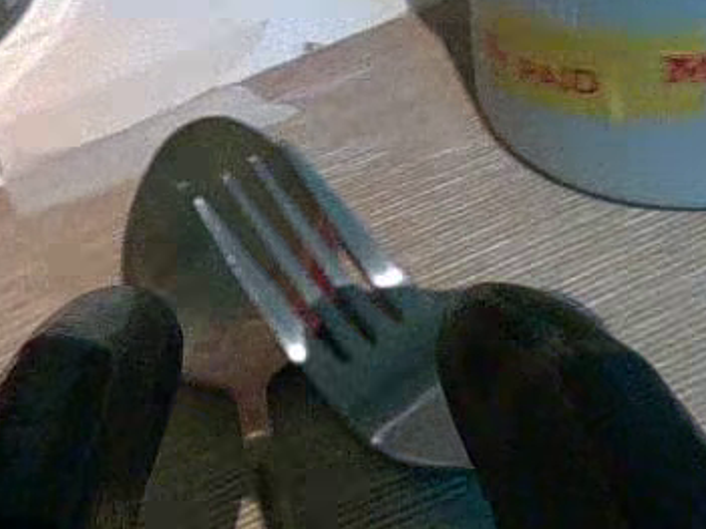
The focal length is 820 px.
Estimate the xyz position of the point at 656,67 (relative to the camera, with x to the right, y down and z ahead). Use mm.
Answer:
(46, -30, 130)

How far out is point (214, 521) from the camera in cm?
13.2

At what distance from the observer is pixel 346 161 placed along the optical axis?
0.18m

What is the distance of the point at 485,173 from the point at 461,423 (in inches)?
2.99

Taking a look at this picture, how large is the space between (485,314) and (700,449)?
3.1 centimetres

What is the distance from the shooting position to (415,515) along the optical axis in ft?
0.42

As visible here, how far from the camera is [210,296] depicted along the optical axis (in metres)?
0.16

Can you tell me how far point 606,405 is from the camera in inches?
2.87

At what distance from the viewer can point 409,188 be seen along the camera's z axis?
0.562ft

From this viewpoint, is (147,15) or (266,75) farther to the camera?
(147,15)

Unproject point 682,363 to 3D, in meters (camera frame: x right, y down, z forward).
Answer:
(0.051, 0.015, 0.136)

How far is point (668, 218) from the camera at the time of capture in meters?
0.15

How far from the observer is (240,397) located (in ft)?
0.47

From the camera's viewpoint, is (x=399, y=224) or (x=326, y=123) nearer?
(x=399, y=224)

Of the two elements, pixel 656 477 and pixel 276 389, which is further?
pixel 276 389

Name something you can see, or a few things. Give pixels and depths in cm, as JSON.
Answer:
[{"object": "fork", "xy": [334, 296], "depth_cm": 15.0}, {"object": "spoon", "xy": [180, 234], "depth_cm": 16.9}]

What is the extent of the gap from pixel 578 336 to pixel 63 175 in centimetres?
15.3

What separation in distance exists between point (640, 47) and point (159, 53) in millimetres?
143
